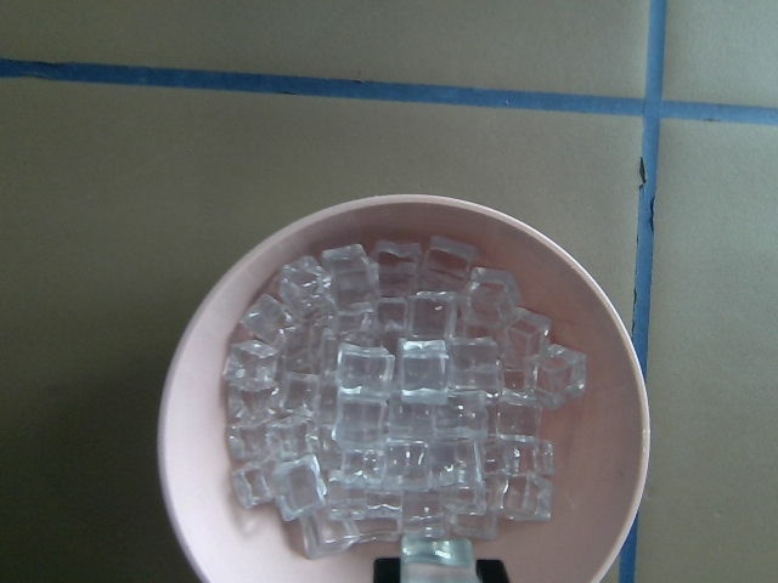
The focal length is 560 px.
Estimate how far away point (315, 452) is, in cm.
27.5
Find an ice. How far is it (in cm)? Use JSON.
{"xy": [298, 482], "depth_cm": 27.2}
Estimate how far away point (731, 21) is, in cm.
33.5
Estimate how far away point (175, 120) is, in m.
0.310
